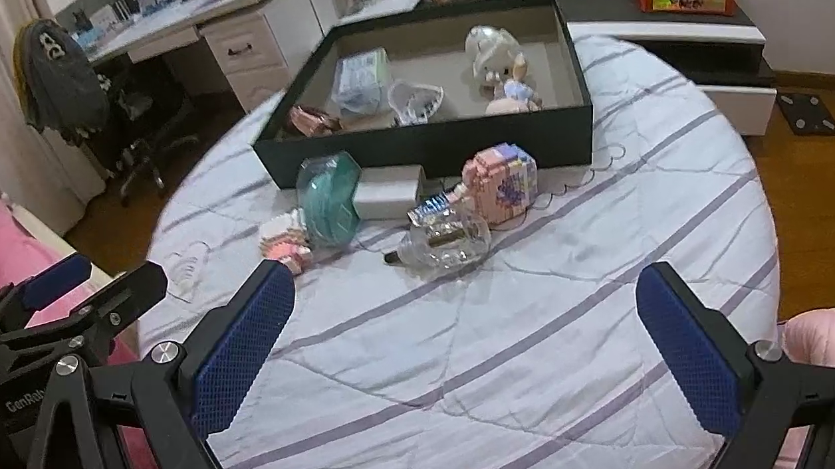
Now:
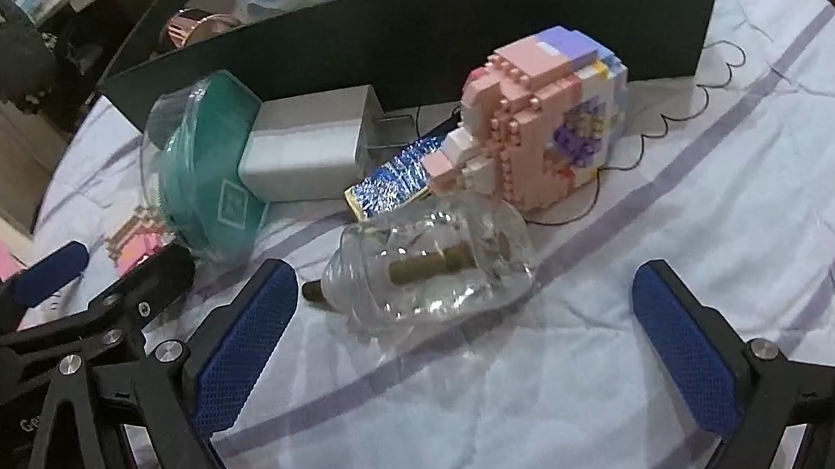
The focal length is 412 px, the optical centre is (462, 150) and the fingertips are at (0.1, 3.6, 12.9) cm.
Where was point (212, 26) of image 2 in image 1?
[326, 123]
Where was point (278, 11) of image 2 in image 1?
[360, 115]
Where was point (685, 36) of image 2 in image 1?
[578, 145]
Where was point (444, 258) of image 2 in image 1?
[453, 234]
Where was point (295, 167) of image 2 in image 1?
[383, 201]
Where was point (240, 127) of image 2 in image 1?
[351, 180]
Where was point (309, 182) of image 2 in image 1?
[390, 208]
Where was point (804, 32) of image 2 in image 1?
[673, 135]
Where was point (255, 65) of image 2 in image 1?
[358, 150]
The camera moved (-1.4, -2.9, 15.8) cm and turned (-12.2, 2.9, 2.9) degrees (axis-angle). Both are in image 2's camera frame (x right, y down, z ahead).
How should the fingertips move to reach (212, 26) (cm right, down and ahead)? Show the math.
In image 1: (326, 123)
Lens distortion: too large to triangulate
Estimated depth ≈ 17.0 cm
Right of the camera ≈ -12.4 cm
Down from the camera ≈ -6.1 cm
From the fingertips = (right, down, depth) - fingertips = (-12.4, -6.1, 17.0) - (0.1, 3.6, 12.9) = (-12.5, -9.7, 4.1) cm
Would the fingertips close on that exact spot? no
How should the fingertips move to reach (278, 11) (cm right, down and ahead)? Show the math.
In image 1: (360, 115)
Lens distortion: too large to triangulate
Estimated depth ≈ 22.6 cm
Right of the camera ≈ -11.4 cm
Down from the camera ≈ -8.6 cm
From the fingertips = (right, down, depth) - fingertips = (-11.4, -8.6, 22.6) - (0.1, 3.6, 12.9) = (-11.5, -12.2, 9.7) cm
Would the fingertips close on that exact spot? no
